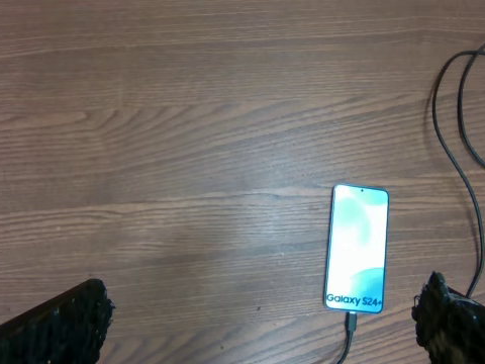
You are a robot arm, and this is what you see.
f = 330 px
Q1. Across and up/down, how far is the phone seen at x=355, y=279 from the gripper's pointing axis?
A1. Right 108 millimeters / down 220 millimeters

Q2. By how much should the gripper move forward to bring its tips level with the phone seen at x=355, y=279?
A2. 247 millimeters

